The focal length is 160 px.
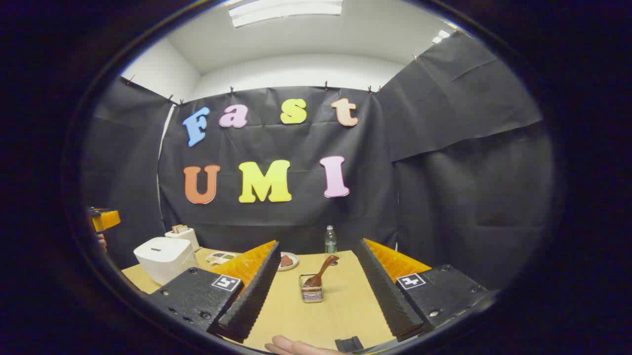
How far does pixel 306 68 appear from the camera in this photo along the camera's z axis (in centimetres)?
126.7

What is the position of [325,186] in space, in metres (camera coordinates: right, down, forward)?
(0.055, 0.041, 1.029)

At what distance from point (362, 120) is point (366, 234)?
973 mm

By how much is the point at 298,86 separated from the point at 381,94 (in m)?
0.735

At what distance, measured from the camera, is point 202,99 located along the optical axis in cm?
88.3

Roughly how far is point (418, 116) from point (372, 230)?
93.7 centimetres

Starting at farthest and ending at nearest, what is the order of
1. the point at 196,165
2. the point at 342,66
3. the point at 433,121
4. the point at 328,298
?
1. the point at 342,66
2. the point at 196,165
3. the point at 433,121
4. the point at 328,298

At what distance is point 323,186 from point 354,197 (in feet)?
0.757

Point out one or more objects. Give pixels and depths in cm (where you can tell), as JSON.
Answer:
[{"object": "small plate", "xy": [287, 262], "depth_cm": 73.0}, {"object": "water bottle", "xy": [330, 240]}, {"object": "chopstick holder", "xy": [311, 291], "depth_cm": 40.1}]

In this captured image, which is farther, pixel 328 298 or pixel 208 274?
pixel 328 298

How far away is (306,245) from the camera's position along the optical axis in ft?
3.172

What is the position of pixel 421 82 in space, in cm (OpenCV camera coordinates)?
(70.1, -74.9, 67.1)

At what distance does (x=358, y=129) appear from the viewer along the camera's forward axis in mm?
1100

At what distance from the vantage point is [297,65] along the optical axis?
127.3cm

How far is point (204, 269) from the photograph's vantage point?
51.9 centimetres

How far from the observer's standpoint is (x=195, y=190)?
83.9 cm

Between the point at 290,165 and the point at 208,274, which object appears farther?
the point at 290,165

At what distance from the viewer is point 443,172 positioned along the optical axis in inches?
25.57
